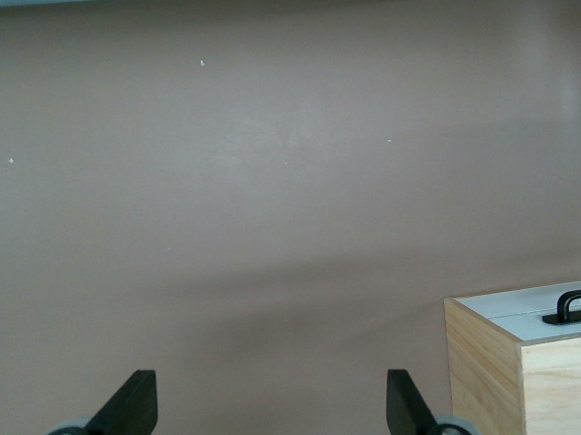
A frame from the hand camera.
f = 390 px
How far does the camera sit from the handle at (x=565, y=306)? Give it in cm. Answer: Estimated at 46.2 centimetres.
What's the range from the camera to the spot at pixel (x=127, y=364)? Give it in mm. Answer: It's roughly 607 millimetres from the lens.
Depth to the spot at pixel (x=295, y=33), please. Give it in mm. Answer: I'd say 580 millimetres.
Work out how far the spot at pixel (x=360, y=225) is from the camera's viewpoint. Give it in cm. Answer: It's about 60.5 centimetres away.
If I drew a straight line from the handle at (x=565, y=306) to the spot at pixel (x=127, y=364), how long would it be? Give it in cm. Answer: Just about 62.0 centimetres.
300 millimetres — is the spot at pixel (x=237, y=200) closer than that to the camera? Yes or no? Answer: no
